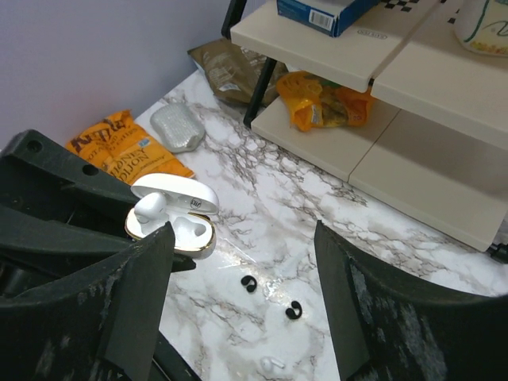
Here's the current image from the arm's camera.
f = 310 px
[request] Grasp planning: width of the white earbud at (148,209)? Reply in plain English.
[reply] Something like 18 millimeters.
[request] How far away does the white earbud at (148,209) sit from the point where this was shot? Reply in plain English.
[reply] It's roughly 172 millimeters from the lens.
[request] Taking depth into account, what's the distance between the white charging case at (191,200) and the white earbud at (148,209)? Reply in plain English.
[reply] Looks like 24 millimeters.
